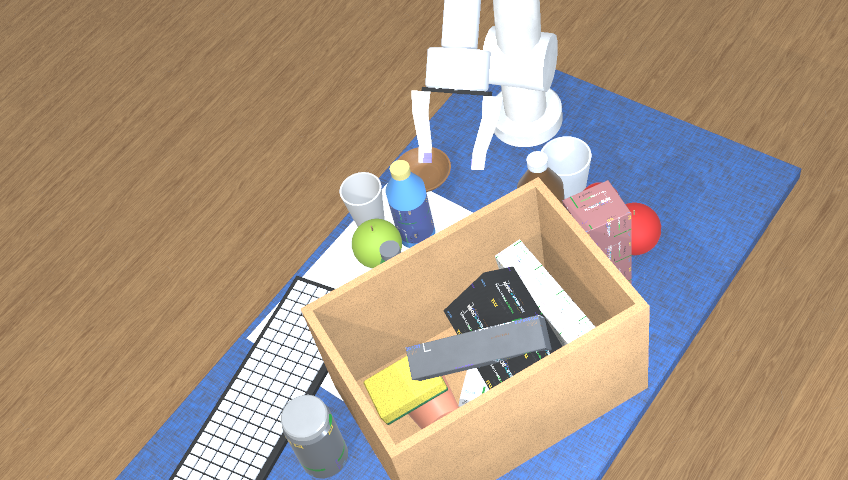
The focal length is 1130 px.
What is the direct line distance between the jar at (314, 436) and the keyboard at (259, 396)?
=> 0.20 m.
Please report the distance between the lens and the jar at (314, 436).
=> 1.51 m.
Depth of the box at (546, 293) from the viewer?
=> 1.54 m.
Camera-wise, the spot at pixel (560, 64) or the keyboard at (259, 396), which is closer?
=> The keyboard at (259, 396).
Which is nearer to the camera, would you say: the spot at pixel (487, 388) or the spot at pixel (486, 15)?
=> The spot at pixel (487, 388).
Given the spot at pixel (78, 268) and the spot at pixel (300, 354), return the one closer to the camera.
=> The spot at pixel (300, 354).
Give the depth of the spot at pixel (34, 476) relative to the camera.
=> 2.60 m.
